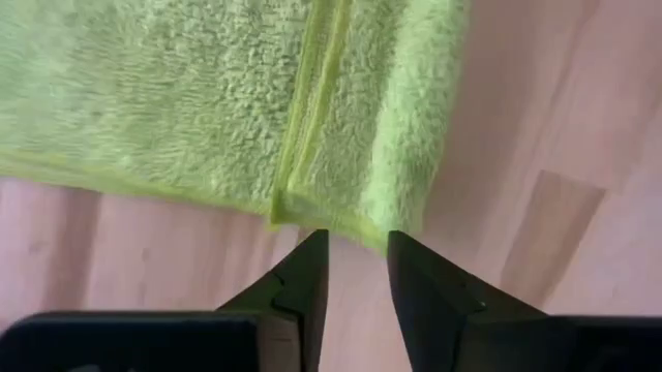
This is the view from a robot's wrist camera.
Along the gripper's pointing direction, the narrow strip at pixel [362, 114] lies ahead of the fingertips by 32 mm.
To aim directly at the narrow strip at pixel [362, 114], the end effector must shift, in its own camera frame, up.
